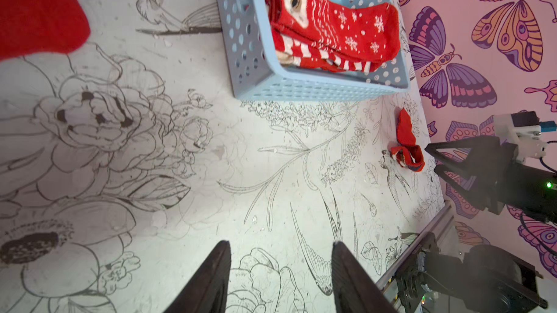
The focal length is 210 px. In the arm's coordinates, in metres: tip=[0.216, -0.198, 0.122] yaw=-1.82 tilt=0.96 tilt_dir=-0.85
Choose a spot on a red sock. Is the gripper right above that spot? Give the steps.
Red sock: pixel (43, 20)
Where the gripper would land: (200, 227)
Error right in the image ≈ -0.120 m
Error up in the image ≈ 0.132 m
Image right, in the arm's axes = (cos(yaw), sin(yaw)) = (cos(-1.82), sin(-1.82)) = (-0.247, -0.969)
Image up, in the arm's axes = (-sin(yaw), cos(yaw)) = (0.969, -0.247)
Move = error right · image right + error up · image up = -0.120 · (-0.247, -0.969) + 0.132 · (0.969, -0.247) = (0.158, 0.084) m
Goal = tip + move = (0.216, -0.198) + (0.158, 0.084) = (0.374, -0.114) m
Length of the move = √(0.158² + 0.084²) = 0.179 m
Lined up (within 0.02 m)? 0.179 ≥ 0.02, so no
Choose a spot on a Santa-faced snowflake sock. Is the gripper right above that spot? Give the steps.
Santa-faced snowflake sock: pixel (407, 153)
Where the gripper would land: (200, 227)
Error right in the image ≈ 0.383 m
Error up in the image ≈ 0.104 m
Image right, in the arm's axes = (cos(yaw), sin(yaw)) = (cos(-1.82), sin(-1.82)) = (-0.247, -0.969)
Image up, in the arm's axes = (-sin(yaw), cos(yaw)) = (0.969, -0.247)
Move = error right · image right + error up · image up = 0.383 · (-0.247, -0.969) + 0.104 · (0.969, -0.247) = (0.006, -0.397) m
Goal = tip + move = (0.216, -0.198) + (0.006, -0.397) = (0.222, -0.595) m
Length of the move = √(0.006² + (-0.397)²) = 0.397 m
Lined up (within 0.02 m)? 0.397 ≥ 0.02, so no
